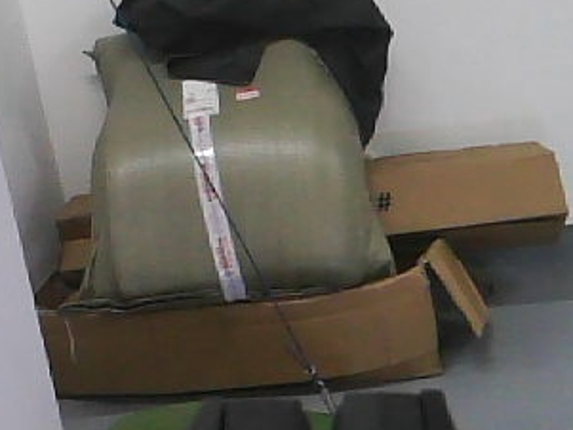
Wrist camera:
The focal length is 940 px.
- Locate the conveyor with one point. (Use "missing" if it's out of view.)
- missing
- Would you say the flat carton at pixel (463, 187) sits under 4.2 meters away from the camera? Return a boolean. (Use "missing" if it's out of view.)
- True
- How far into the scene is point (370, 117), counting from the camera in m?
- Its depth is about 2.24 meters.
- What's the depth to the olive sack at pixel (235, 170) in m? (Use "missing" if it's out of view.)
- The camera is 1.93 meters from the olive sack at pixel (235, 170).
